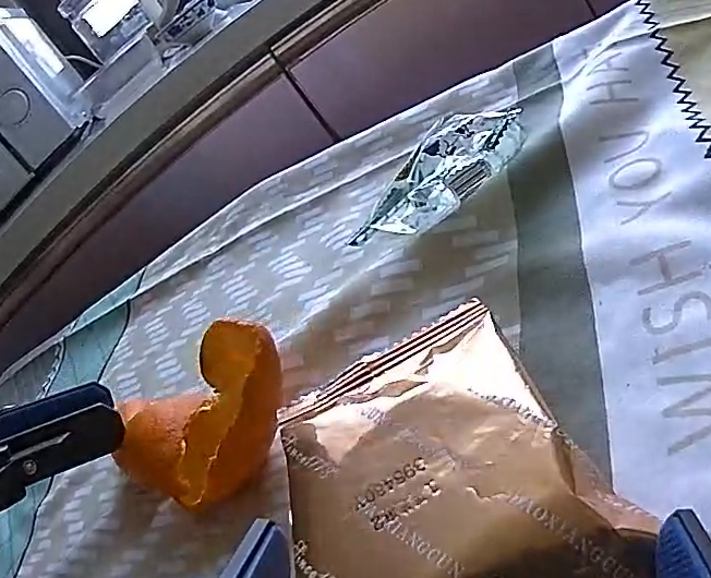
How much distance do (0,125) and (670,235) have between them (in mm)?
880

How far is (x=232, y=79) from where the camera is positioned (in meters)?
0.68

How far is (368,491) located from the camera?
5.52 inches

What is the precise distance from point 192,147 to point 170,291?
1.084 feet

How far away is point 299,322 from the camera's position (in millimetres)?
274

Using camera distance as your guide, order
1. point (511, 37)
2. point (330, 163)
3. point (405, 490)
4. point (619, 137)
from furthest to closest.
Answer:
point (511, 37) > point (330, 163) > point (619, 137) > point (405, 490)

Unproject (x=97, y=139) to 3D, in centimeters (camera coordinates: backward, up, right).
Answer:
(-65.9, 16.0, -27.4)

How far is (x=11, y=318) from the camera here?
70.6 cm

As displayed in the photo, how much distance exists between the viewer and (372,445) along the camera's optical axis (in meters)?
0.15

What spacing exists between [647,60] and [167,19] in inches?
38.92

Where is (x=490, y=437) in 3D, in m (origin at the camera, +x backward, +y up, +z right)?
(-0.139, -0.032, 0.029)

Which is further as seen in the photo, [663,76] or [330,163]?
[330,163]

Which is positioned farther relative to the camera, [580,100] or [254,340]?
[580,100]

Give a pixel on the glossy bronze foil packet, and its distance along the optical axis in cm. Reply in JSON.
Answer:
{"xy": [464, 566], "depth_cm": 11.6}

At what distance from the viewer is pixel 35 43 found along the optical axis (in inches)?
36.33

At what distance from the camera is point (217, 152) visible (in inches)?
27.53

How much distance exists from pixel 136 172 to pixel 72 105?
11.86 inches

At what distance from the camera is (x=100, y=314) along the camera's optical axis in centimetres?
45.0
